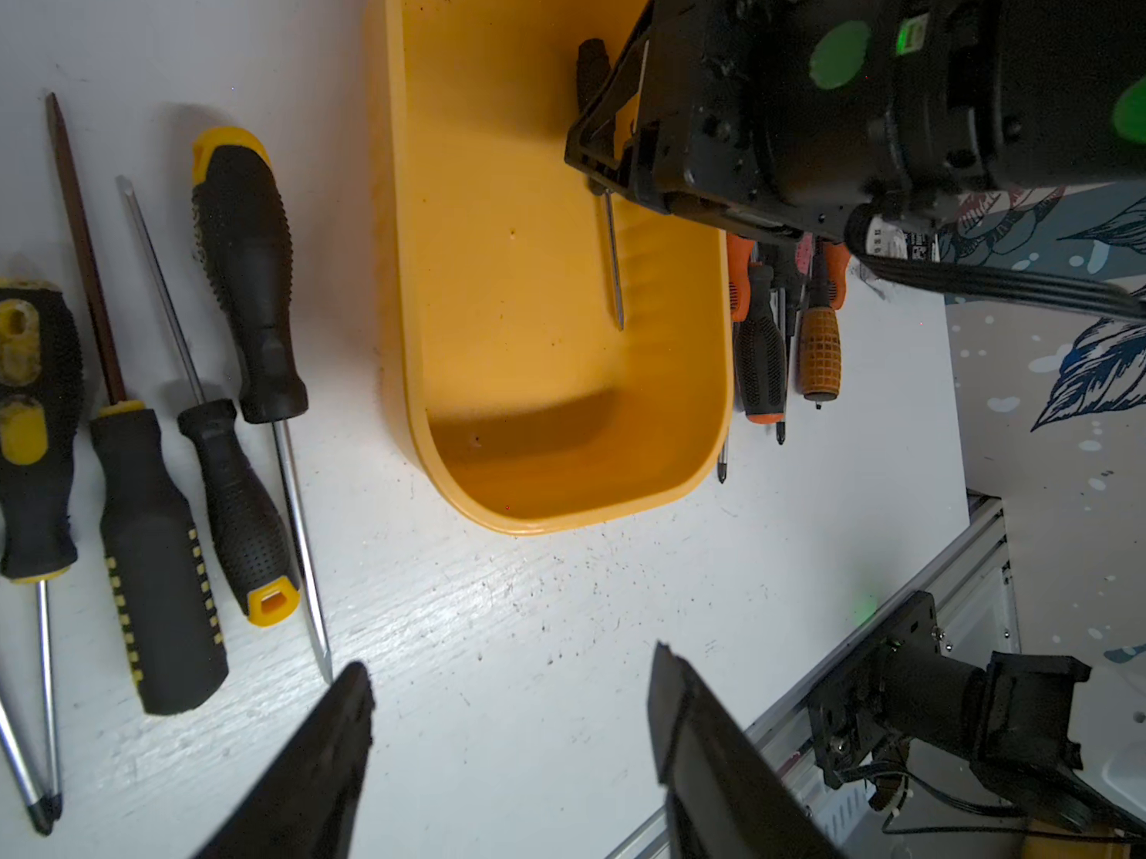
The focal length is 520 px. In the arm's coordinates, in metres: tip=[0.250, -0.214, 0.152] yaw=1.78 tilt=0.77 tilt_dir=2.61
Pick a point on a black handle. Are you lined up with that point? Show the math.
Black handle: at (251, 542)
Where the gripper would land, going straight down: (327, 542)
Gap right in the image ≈ -0.031 m
Gap up in the image ≈ 0.008 m
Image right, in the arm's axes = (cos(yaw), sin(yaw)) = (cos(1.78), sin(1.78)) = (-0.208, 0.978)
Image up, in the arm's axes = (-sin(yaw), cos(yaw)) = (-0.978, -0.208)
Move = gap right × image right + gap up × image up = -0.031 × (-0.208, 0.978) + 0.008 × (-0.978, -0.208) = (-0.001, -0.032) m
Goal = tip + move = (0.250, -0.214) + (-0.001, -0.032) = (0.249, -0.246) m
Distance to move = √((-0.001)² + (-0.032)²) = 0.032 m
Lined up (within 0.02 m)? 0.032 ≥ 0.02, so no
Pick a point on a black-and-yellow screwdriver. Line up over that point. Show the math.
Black-and-yellow screwdriver: at (25, 362)
Where the gripper would land, going straight down: (327, 542)
Gap right in the image ≈ -0.090 m
Gap up in the image ≈ 0.061 m
Image right, in the arm's axes = (cos(yaw), sin(yaw)) = (cos(1.78), sin(1.78)) = (-0.208, 0.978)
Image up, in the arm's axes = (-sin(yaw), cos(yaw)) = (-0.978, -0.208)
Move = gap right × image right + gap up × image up = -0.090 × (-0.208, 0.978) + 0.061 × (-0.978, -0.208) = (-0.041, -0.101) m
Goal = tip + move = (0.250, -0.214) + (-0.041, -0.101) = (0.209, -0.315) m
Distance to move = √((-0.041)² + (-0.101)²) = 0.109 m
Lined up before the move (within 0.02 m)? 0.109 ≥ 0.02, so no
